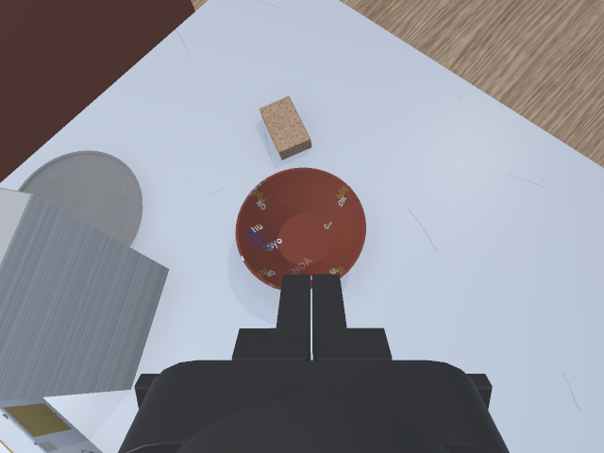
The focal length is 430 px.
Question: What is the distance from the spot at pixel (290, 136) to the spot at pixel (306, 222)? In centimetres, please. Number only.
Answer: 9

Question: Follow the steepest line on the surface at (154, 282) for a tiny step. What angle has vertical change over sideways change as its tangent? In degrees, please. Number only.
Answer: 90

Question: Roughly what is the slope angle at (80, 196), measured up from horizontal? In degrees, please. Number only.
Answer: 0

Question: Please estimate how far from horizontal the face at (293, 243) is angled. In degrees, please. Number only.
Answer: 0

